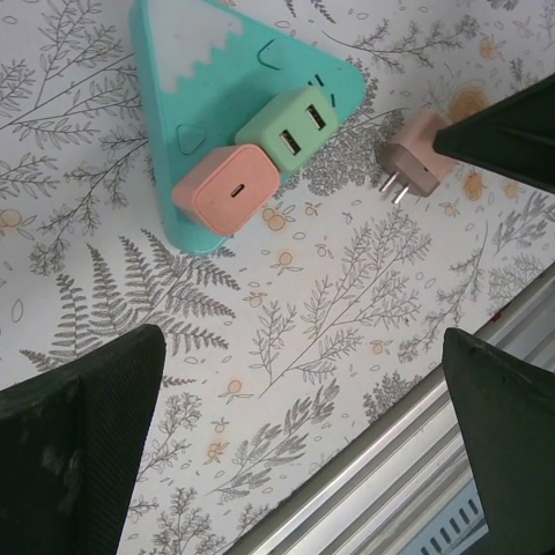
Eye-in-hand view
Input: Which side edge, right or left, would the teal triangular socket leave the frame through if it took the longest horizontal path out?
Output: Right.
Input: Which is horizontally closer to the right edge of the image, the teal triangular socket or the green plug at (291, 130)?
Output: The green plug.
